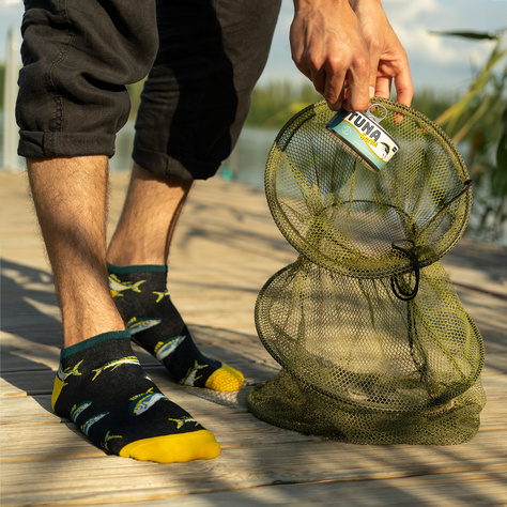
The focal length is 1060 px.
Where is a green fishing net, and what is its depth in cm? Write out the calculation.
Position in the image: (370, 288)
Edges: (377, 98), (380, 442)
Size in pixels = sqrt((380 - 377)^2 + (442 - 98)^2) = 344 px
Actual size: about 55.3 cm
Depth = focal length * actual size / size in pixels = 1060 * 55.3 / 344 = 170.4 cm
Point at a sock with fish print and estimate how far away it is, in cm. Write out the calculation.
Position in the image: (124, 404)
Edges: (60, 355), (212, 458)
Size in pixels = sqrt((212 - 60)^2 + (458 - 355)^2) = 184 px
Actual size: about 27.0 cm
Depth = focal length * actual size / size in pixels = 1060 * 27.0 / 184 = 155.5 cm
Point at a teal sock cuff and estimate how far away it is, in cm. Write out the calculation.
Position in the image: (93, 342)
Edges: (60, 354), (127, 331)
Size in pixels = sqrt((127 - 60)^2 + (354 - 331)^2) = 71 px
Actual size: about 10.8 cm
Depth = focal length * actual size / size in pixels = 1060 * 10.8 / 71 = 161.2 cm
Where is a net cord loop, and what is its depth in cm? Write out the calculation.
Position in the image: (415, 269)
Edges: (405, 300), (408, 240)
Size in pixels = sqrt((408 - 405)^2 + (300 - 240)^2) = 60 px
Actual size: about 9.4 cm
Depth = focal length * actual size / size in pixels = 1060 * 9.4 / 60 = 166.1 cm
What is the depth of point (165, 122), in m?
1.939
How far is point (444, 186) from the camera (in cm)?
173.9
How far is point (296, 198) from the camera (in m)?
1.741
